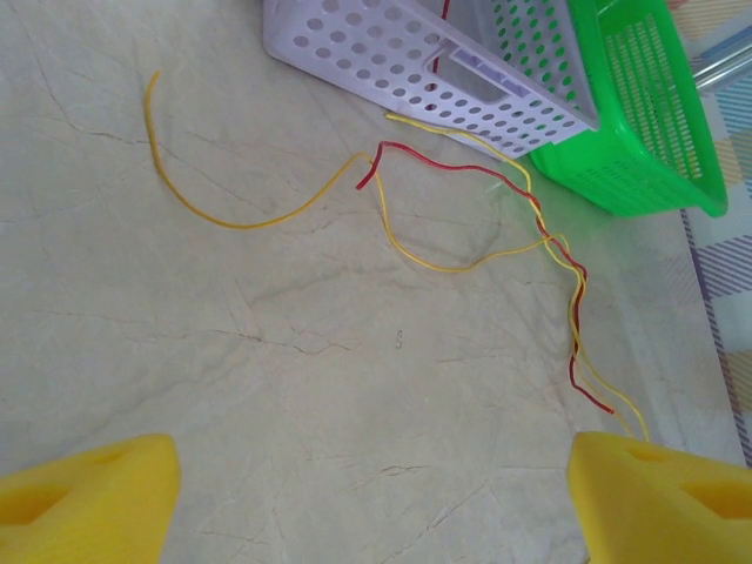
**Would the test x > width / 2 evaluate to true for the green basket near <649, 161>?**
Yes

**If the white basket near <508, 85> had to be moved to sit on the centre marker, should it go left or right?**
Left

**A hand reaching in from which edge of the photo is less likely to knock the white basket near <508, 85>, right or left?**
Left

